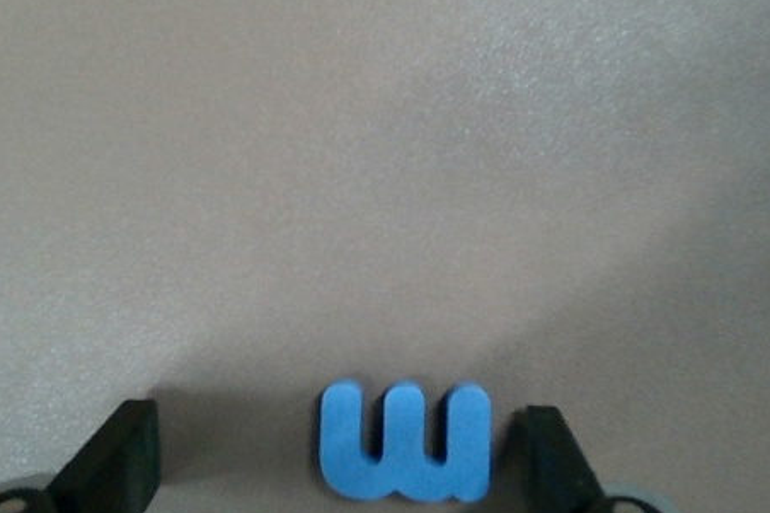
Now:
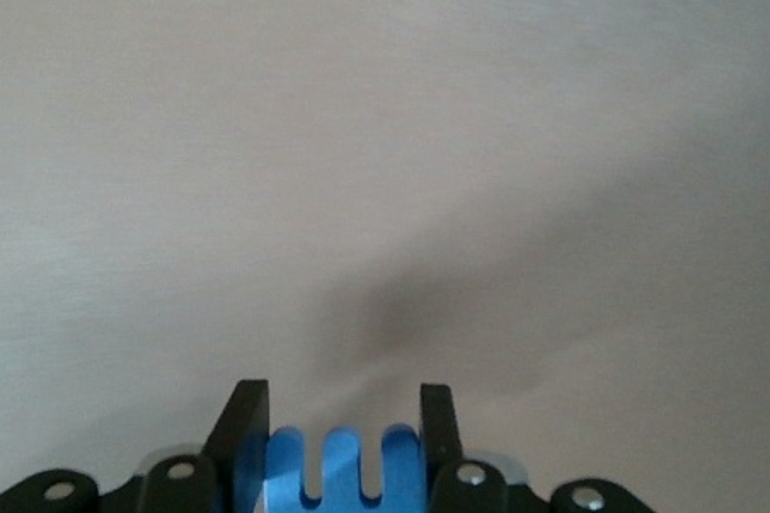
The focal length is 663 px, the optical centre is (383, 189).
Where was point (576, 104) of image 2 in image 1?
[371, 169]
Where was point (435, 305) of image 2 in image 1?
[204, 443]
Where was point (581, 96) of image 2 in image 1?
[376, 158]
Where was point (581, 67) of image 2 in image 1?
[374, 123]
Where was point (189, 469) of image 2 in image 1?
on the gripper
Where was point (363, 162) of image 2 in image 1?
[106, 258]
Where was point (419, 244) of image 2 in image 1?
[181, 361]
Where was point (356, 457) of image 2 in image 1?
moved
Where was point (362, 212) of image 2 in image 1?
[105, 322]
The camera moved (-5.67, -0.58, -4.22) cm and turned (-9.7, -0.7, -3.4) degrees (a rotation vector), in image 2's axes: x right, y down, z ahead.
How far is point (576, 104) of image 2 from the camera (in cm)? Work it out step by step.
Same point in image 1: (371, 169)
Lens distortion: small
Without the rotation = (371, 169) rotated by (9.7, 0.7, 3.4) degrees = (384, 55)
Parallax in x = 384 − 576 = -192 px
Pixels from centre = 384 − 383 = 1 px
Depth = (focal length × move right − pixels from centre × move ahead) / parallax = (663 × (-5.67) − 1 × (-4.22)) / (-192) = (-3759.21 − (-4.22)) / (-192) = -3754.99 / (-192) = 19.6 cm
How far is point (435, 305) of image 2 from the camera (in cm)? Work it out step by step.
Same point in image 1: (204, 443)
Lens distortion: small
Without the rotation = (204, 443) rotated by (9.7, 0.7, 3.4) degrees = (210, 310)
Parallax in x = 210 − 435 = -225 px
Pixels from centre = 210 − 383 = -173 px
Depth = (focal length × move right − pixels from centre × move ahead) / parallax = (663 × (-5.67) − (-173) × (-4.22)) / (-225) = (-3759.21 − 730.06) / (-225) = -4489.27 / (-225) = 20.0 cm
